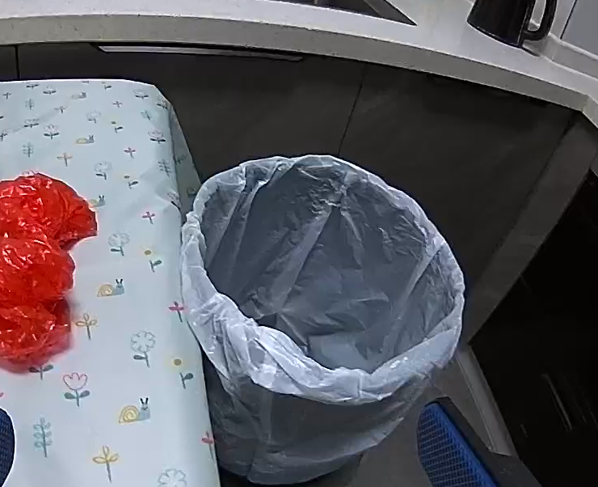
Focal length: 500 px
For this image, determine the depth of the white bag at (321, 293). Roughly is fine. 591 millimeters
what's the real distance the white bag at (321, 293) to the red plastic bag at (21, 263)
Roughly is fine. 384 millimeters
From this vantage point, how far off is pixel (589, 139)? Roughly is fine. 881 millimeters
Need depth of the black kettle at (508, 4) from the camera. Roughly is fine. 871 millimeters
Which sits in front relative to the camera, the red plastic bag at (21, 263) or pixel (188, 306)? The red plastic bag at (21, 263)
